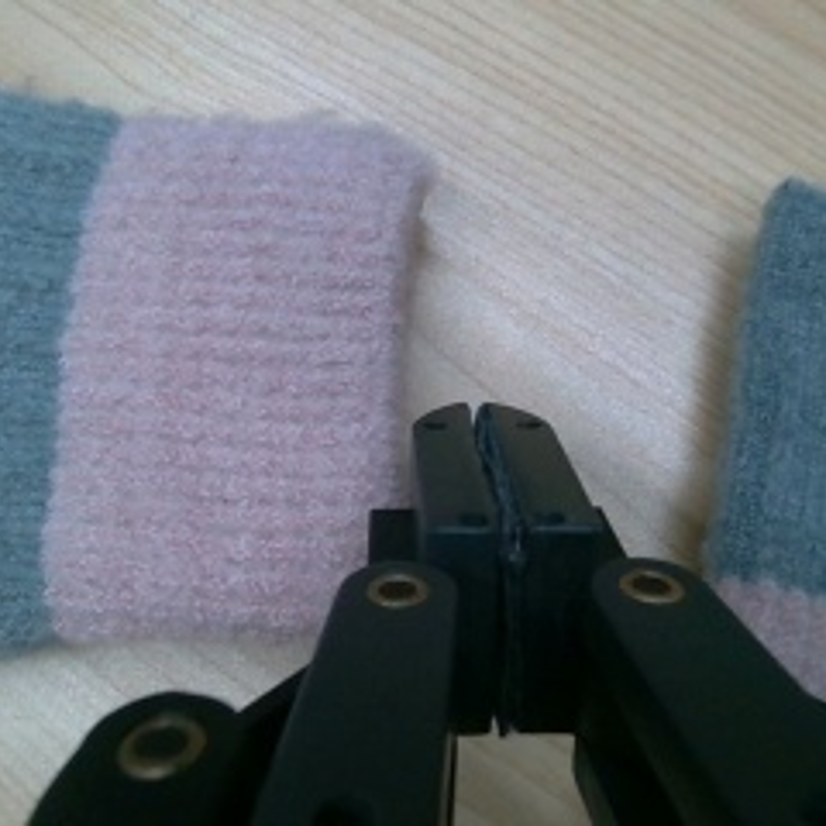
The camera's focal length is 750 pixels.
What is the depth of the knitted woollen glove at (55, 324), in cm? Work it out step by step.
Real span ≈ 8.8 cm
Edge pixels: (55, 104), (55, 634)
Span in pixels = 634 - 104 = 530 px
Depth = focal length * real span / span in pixels = 750 * 8.8 / 530 = 12.5 cm
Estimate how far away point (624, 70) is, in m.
0.139
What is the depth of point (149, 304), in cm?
11.6
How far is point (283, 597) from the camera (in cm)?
9.5
